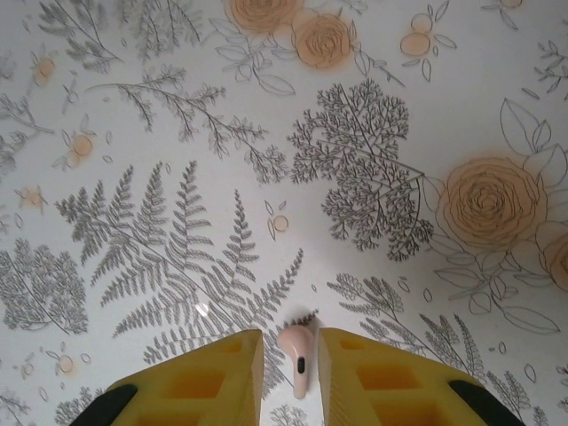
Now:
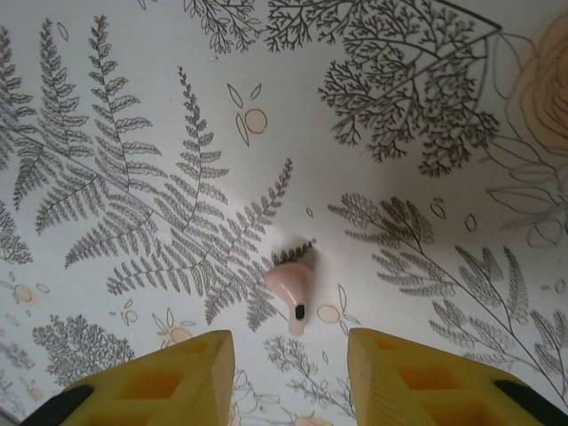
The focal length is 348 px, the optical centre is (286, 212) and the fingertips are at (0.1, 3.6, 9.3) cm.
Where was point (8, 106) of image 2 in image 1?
[115, 211]
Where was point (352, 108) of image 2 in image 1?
[342, 216]
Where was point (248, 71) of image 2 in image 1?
[278, 193]
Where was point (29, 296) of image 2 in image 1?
[70, 367]
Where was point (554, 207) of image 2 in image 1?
[480, 282]
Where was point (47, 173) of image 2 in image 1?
[126, 256]
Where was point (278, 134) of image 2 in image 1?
[294, 232]
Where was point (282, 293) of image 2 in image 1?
[289, 349]
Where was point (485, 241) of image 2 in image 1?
[439, 310]
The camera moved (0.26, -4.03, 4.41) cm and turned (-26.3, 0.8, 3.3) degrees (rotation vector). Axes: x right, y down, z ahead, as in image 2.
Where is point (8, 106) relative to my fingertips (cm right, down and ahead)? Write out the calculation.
Same point in image 1: (115, 211)
Lens distortion: small
With the camera's turn undone = (115, 211) rotated by (26.3, -0.8, -3.3) degrees = (85, 50)
Disparity in x = 85 - 8 = 77 px
Pixels from centre = 85 - 286 = -201 px
Depth = (focal length * move right - pixels from centre * move ahead) / disparity = (348 * 0.26 - (-201) * 4.41) / 77 = (90.48 - (-886.41)) / 77 = 976.89 / 77 = 12.7 cm
Right of the camera ≈ -10.3 cm
Down from the camera ≈ -3.9 cm
From the fingertips = (right, down, depth) - fingertips = (-10.3, -3.9, 12.7) - (0.1, 3.6, 9.3) = (-10.4, -7.5, 3.4) cm
If I closed now, would that point be between the fingertips? no
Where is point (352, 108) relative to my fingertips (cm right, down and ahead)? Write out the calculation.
Same point in image 1: (342, 216)
Lens distortion: small
With the camera's turn undone = (342, 216) rotated by (26.3, -0.8, -3.3) degrees = (338, 42)
Disparity in y = 42 - 108 = -66 px
Pixels from centre = 42 - 212 = -170 px
Depth = (focal length * move down - pixels from centre * move ahead) / disparity = (348 * (-4.03) - (-170) * 4.41) / (-66) = (-1402.44 - (-749.7)) / (-66) = -652.74 / (-66) = 9.9 cm
Right of the camera = (x - centre x) * depth / focal length = (352 - 286) * 9.9 / 348 = 1.9 cm
Down from the camera = (y - centre y) * depth / focal length = (108 - 212) * 9.9 / 348 = -3.0 cm
From the fingertips = (right, down, depth) - fingertips = (1.9, -3.0, 9.9) - (0.1, 3.6, 9.3) = (1.8, -6.6, 0.6) cm
If I closed now, would that point be between the fingertips? no
